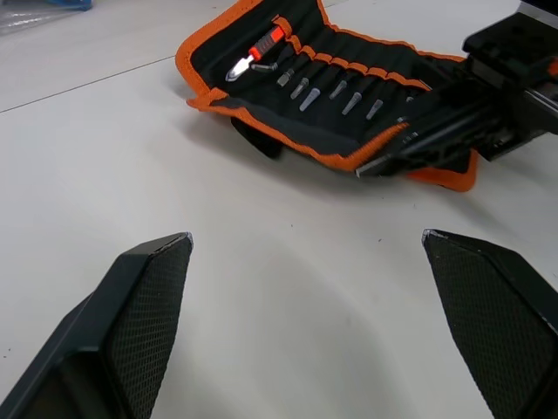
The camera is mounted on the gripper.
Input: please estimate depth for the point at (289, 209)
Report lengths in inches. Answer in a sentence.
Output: The z-distance from the camera to the point at (289, 209) is 7 inches.
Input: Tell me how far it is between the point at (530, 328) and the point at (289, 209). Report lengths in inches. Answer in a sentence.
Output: The segment joining the point at (530, 328) and the point at (289, 209) has a length of 5 inches.
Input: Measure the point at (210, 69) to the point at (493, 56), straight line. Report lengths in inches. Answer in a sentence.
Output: Measured in 3D, the distance from the point at (210, 69) to the point at (493, 56) is 7 inches.
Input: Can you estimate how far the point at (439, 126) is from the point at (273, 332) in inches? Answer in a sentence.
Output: Measured in 3D, the distance from the point at (273, 332) to the point at (439, 126) is 5 inches.
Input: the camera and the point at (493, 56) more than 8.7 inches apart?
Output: no
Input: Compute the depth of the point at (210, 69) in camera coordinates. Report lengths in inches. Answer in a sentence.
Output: Looking through the camera, the point at (210, 69) is about 9 inches away.
